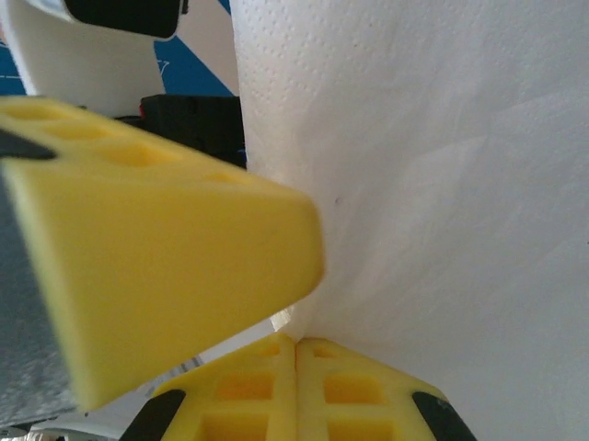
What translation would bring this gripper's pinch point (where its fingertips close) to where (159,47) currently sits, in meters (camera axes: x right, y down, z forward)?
(-0.245, -0.351, 0.563)

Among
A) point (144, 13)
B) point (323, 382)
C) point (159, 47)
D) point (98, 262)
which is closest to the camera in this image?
point (98, 262)

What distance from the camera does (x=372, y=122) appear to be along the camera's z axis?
0.260 feet

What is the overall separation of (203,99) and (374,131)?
0.284 feet

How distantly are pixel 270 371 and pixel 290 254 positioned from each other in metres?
0.030

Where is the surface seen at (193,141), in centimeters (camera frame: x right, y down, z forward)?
(-3.8, -3.1, 14.0)

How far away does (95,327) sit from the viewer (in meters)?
0.044

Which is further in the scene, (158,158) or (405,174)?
(405,174)

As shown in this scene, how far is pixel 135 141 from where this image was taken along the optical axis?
0.059m

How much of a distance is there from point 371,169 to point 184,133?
3.22 inches

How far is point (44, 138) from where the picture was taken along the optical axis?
5.2 centimetres

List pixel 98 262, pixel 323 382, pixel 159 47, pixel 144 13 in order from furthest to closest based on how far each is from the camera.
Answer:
1. pixel 159 47
2. pixel 144 13
3. pixel 323 382
4. pixel 98 262

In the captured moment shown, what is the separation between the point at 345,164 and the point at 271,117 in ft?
0.065

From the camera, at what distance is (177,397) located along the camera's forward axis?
61 mm

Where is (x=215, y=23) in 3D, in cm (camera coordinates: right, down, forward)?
(-14.9, -38.3, 69.5)

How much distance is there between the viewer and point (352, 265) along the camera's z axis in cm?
8.4

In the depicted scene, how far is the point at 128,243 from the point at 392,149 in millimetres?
59

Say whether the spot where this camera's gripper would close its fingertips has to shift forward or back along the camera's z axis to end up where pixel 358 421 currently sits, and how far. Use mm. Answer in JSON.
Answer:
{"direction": "back", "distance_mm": 36}

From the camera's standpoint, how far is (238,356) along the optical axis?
0.076 m

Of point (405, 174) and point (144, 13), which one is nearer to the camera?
point (405, 174)

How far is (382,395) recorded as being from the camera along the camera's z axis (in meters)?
0.064

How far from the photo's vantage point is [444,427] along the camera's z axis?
5.3 centimetres

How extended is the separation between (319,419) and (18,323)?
0.145 ft

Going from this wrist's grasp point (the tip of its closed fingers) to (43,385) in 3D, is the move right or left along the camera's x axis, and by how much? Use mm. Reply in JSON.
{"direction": "left", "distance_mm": 36}

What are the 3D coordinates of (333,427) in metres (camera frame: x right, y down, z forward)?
(0.006, 0.033, 0.056)

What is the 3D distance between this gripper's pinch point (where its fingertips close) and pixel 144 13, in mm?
117
